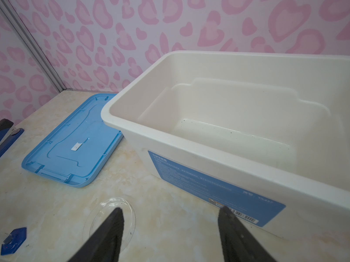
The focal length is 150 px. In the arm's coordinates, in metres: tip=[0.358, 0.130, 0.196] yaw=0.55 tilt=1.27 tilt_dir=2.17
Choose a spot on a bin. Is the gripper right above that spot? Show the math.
Bin: pixel (187, 144)
Going straight down, the gripper lands at: (189, 260)
Error right in the image ≈ 0.019 m
Error up in the image ≈ 0.065 m
Image right, in the arm's axes = (cos(yaw), sin(yaw)) = (cos(0.55), sin(0.55)) = (0.853, 0.523)
Image up, in the arm's axes = (-sin(yaw), cos(yaw)) = (-0.523, 0.853)
Move = error right × image right + error up × image up = 0.019 × (0.853, 0.523) + 0.065 × (-0.523, 0.853) = (-0.018, 0.065) m
Goal = tip + move = (0.358, 0.130) + (-0.018, 0.065) = (0.340, 0.195) m
Length of the move = √((-0.018)² + 0.065²) = 0.067 m
Lined up (within 0.02 m)? 0.067 ≥ 0.02, so no
